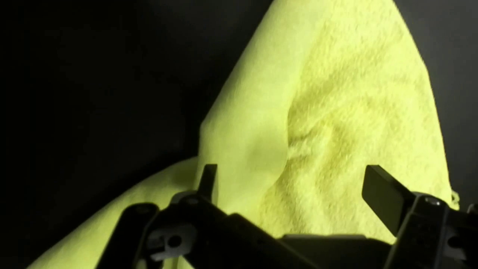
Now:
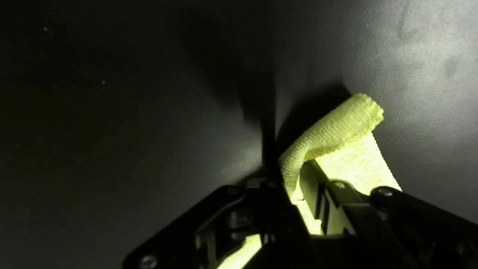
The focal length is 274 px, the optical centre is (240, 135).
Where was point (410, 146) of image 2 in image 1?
out of view
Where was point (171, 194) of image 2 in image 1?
[194, 37]
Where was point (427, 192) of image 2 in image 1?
[422, 15]
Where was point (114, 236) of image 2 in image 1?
[125, 112]
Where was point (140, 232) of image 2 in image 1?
[157, 100]
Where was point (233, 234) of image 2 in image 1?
on the gripper
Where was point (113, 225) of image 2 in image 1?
[124, 93]
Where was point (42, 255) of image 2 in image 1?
[23, 161]
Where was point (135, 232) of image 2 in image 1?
[150, 101]
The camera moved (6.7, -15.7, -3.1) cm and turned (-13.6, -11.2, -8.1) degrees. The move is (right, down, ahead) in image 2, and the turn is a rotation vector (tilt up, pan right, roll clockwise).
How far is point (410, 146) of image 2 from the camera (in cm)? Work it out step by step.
Match in image 1: out of view, so can't triangulate
Depth by eye ≈ 17.3 cm
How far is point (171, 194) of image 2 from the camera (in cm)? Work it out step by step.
Match in image 1: (194, 37)
Lens distortion: small
With the camera's turn undone = (194, 37) rotated by (13.6, 11.2, 8.1) degrees = (267, -46)
Parallax in y = -46 − 194 = -240 px
Pixels from centre = -46 − 135 = -181 px
Depth = (focal length × move down − pixels from centre × move ahead) / parallax = (274 × (-15.7) − (-181) × (-3.1)) / (-240) = (-4301.8 − 561.1) / (-240) = -4862.9 / (-240) = 20.3 cm
